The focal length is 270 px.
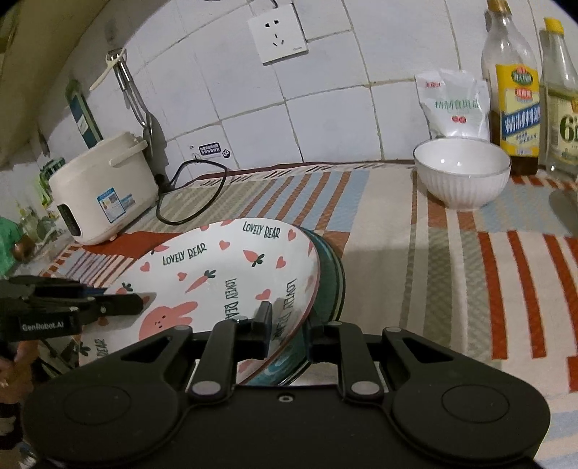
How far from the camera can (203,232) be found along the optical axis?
264mm

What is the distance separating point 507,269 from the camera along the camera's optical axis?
17.7cm

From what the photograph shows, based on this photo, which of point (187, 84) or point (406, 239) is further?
point (187, 84)

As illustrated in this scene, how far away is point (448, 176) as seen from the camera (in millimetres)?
217

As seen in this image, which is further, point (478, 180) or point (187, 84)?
point (187, 84)

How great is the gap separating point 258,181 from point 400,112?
28.2 cm

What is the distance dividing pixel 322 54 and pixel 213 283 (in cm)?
37.9

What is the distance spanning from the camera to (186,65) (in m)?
0.428

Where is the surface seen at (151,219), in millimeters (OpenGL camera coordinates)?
(-286, 67, -527)

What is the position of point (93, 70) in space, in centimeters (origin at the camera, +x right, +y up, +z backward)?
(-55.8, 52.3, -49.7)

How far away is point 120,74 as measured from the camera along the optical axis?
1.536 feet

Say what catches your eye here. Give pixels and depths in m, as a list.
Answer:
- salt bag (453, 105): 0.290 m
- dark green plate (331, 274): 0.168 m

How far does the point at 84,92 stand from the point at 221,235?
2.698 ft

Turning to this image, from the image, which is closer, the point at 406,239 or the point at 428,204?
the point at 406,239

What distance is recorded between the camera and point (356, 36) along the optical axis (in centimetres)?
29.9

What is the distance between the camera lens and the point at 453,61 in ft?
0.858

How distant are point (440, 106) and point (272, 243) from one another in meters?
0.328

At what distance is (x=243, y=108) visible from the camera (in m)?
0.462
